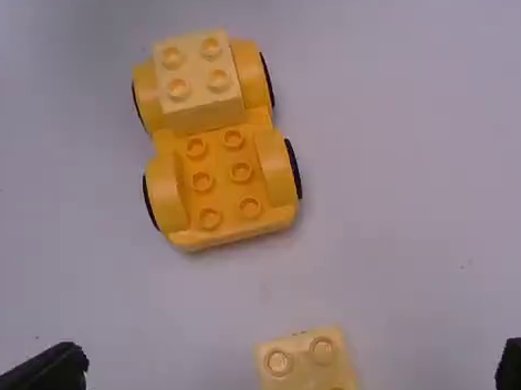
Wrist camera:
* **EE-frame vertical error the yellow block located at (198, 80):** up: 43 mm
